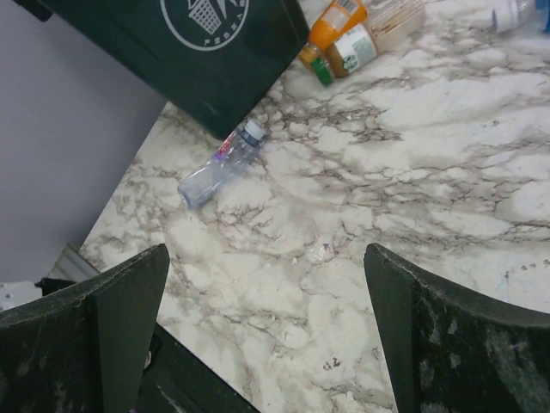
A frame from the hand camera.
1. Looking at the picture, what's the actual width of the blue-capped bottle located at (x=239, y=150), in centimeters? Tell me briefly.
The breadth of the blue-capped bottle located at (x=239, y=150) is about 4.9 centimeters.
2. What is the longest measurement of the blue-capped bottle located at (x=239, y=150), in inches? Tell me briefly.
At full length, the blue-capped bottle located at (x=239, y=150) measures close to 6.7 inches.
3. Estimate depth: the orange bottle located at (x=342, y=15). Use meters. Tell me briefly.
The camera sees the orange bottle located at (x=342, y=15) at a depth of 0.509 meters.
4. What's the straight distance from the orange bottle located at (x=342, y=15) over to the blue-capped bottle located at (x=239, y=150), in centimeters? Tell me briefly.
The orange bottle located at (x=342, y=15) and the blue-capped bottle located at (x=239, y=150) are 25.9 centimeters apart.
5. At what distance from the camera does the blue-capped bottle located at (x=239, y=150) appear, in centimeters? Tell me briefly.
Looking through the camera, the blue-capped bottle located at (x=239, y=150) is about 54.2 centimeters away.
